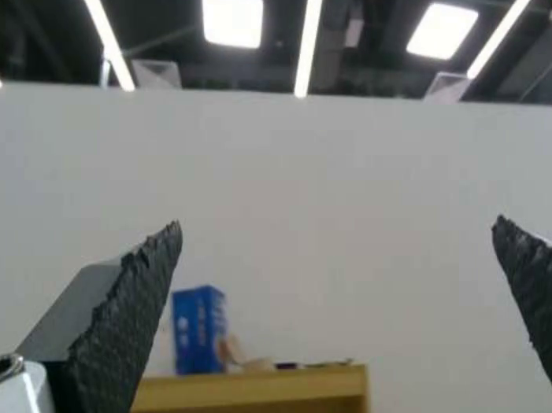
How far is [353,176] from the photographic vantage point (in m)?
2.492

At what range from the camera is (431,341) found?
7.281 feet

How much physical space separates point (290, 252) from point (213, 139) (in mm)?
749

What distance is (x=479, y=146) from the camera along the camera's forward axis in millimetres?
2606

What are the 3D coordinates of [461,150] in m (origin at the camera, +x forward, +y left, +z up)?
(2.590, -1.295, 0.293)

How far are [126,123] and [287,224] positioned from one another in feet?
3.757

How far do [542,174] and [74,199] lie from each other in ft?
10.174

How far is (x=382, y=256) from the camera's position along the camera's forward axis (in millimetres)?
2351

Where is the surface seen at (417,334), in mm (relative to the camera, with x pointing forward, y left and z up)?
(2225, -857, -582)

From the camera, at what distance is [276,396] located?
177.3cm

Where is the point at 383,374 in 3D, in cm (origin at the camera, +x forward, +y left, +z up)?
(215.2, -62.9, -73.4)

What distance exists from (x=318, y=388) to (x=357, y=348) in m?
0.525

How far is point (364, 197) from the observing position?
245.6cm

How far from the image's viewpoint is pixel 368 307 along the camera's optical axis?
7.402 feet

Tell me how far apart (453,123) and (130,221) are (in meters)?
2.202

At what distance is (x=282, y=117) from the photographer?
259.9cm

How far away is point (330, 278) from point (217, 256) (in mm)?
680

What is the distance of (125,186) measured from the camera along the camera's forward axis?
2436 millimetres
